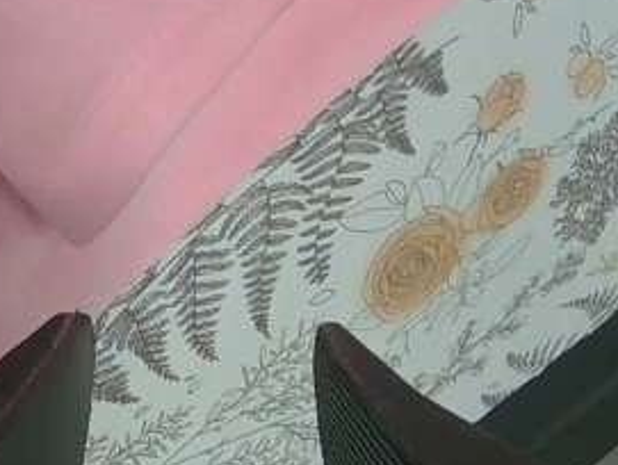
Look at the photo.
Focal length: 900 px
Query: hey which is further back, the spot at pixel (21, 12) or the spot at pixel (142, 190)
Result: The spot at pixel (142, 190).
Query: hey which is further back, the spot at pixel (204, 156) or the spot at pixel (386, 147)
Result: The spot at pixel (386, 147).
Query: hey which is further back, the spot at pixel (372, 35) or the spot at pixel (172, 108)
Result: The spot at pixel (372, 35).
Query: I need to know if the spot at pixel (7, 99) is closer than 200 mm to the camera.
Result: Yes.
